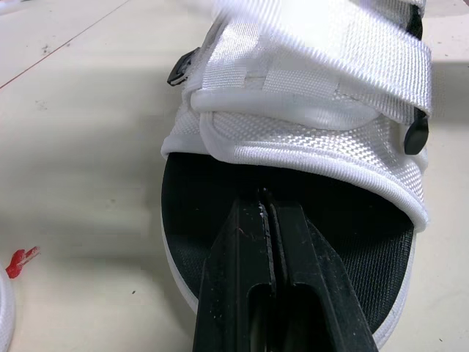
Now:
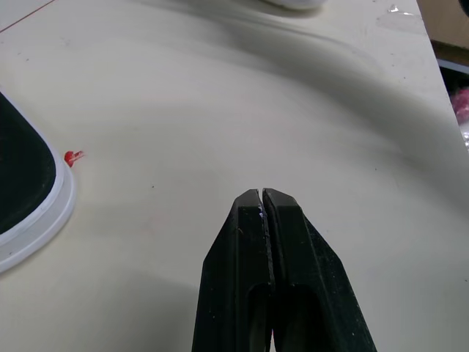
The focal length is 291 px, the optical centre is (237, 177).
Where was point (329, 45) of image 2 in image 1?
hidden
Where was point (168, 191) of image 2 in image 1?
[146, 280]
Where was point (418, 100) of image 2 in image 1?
out of view
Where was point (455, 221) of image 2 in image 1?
out of view
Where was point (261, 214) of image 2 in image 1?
on the gripper
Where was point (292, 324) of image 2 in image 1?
on the gripper
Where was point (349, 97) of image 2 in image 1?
hidden
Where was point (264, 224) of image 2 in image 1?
on the gripper
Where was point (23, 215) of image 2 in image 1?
out of view
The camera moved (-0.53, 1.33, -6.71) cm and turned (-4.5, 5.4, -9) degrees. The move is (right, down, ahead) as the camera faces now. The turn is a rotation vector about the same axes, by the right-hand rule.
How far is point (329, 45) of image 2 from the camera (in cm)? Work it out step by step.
Match in image 1: hidden, so can't triangulate
Depth ≈ 30.1 cm
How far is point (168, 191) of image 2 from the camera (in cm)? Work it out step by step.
Match in image 1: (146, 280)
Lens distortion: small
Corrected for the turn = (146, 280) rotated by (4.5, -5.4, 9) degrees = (104, 241)
Disparity in x = 104 − 168 = -64 px
Pixels from centre = 104 − 237 = -133 px
Depth = (focal length × move right − pixels from centre × move ahead) / disparity = (291 × (-0.53) − (-133) × (-6.71)) / (-64) = (-154.23 − 892.43) / (-64) = -1046.66 / (-64) = 16.4 cm
